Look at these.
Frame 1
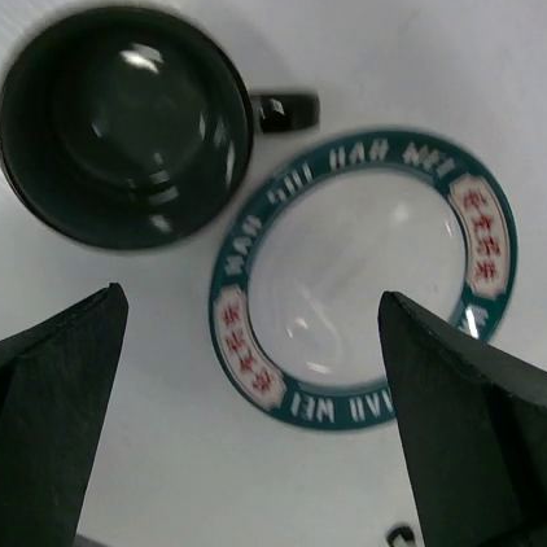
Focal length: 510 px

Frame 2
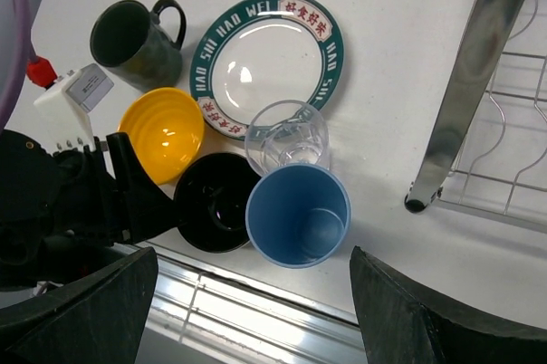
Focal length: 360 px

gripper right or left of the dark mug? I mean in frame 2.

Right.

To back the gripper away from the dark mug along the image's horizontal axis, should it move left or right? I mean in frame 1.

Right.

